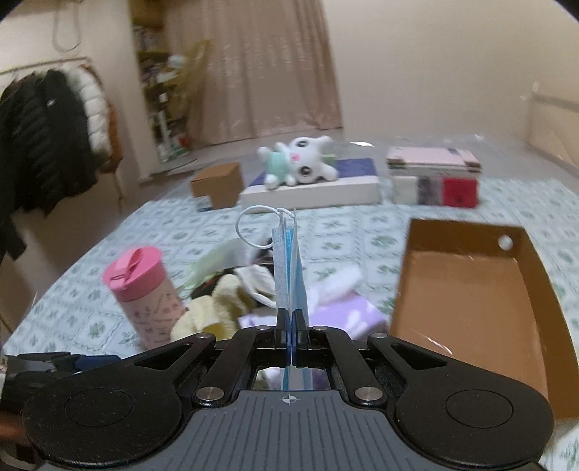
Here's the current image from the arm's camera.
Give the depth of the spot at pixel x=347, y=34 relative to the camera. A rough figure will do.
41 in
What distance is the spot at pixel x=221, y=224 from the camera at? A rough figure will do.
27 in
does the camera sit more than 65 in from the spot at pixel x=404, y=92
(Y/N)
N
Which is nearer to us in this shot, the spot at pixel x=401, y=86 or the spot at pixel x=474, y=158?
the spot at pixel x=474, y=158
Judging from the image, how far is the spot at pixel x=401, y=86 from the spot at pixel x=102, y=288? A rough figure will do.
59 in
how far is the spot at pixel x=221, y=224 from the spot at pixel x=347, y=34 in real life
A rough figure will do.
47 in
From where the camera sits, does the spot at pixel x=102, y=288 lie nearer than the spot at pixel x=73, y=241? (Y/N)
Y
